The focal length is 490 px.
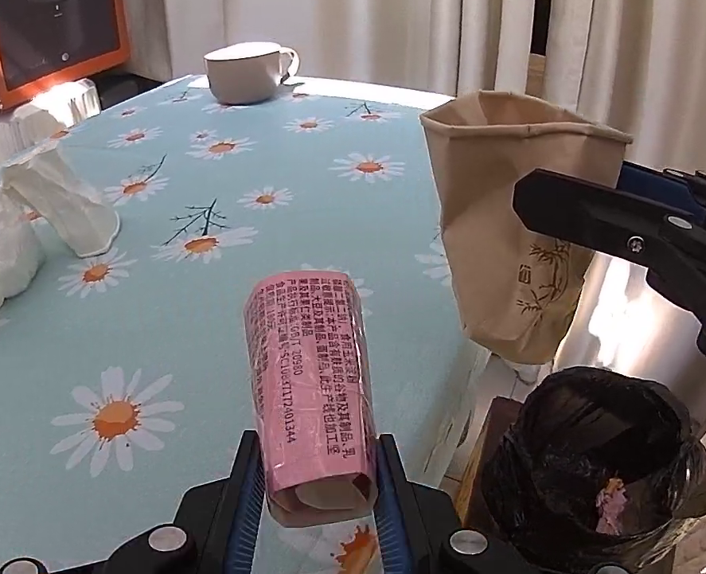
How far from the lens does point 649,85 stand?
0.727 metres

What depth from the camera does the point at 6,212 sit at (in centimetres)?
25.9

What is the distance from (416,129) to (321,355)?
45.6cm

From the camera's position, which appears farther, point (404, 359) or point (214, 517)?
point (404, 359)

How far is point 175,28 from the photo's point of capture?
1.124 metres

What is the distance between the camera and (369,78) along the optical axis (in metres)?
0.978

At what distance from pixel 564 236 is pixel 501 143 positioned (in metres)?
0.032

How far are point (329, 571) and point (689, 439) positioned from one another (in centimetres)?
52.9

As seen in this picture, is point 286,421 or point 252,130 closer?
point 286,421

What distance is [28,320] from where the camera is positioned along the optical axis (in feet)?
0.856

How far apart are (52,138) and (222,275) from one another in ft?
1.501

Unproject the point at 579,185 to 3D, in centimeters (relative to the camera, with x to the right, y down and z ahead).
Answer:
(6.1, -2.8, 12.1)

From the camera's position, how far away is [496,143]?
0.136 meters

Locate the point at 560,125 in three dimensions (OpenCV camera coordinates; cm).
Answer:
(6.2, -4.8, 13.1)

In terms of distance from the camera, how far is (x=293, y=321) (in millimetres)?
117

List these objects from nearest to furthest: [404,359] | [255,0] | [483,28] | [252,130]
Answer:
[404,359], [252,130], [483,28], [255,0]

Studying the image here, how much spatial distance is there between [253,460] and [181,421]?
123 millimetres

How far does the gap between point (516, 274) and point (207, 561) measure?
11.8cm

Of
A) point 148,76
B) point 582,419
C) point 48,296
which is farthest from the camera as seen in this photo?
point 148,76

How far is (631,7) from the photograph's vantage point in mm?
664

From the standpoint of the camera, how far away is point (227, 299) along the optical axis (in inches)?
10.97

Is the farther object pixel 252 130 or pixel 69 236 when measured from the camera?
pixel 252 130

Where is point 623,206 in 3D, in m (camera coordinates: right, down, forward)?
(0.072, -0.022, 0.115)
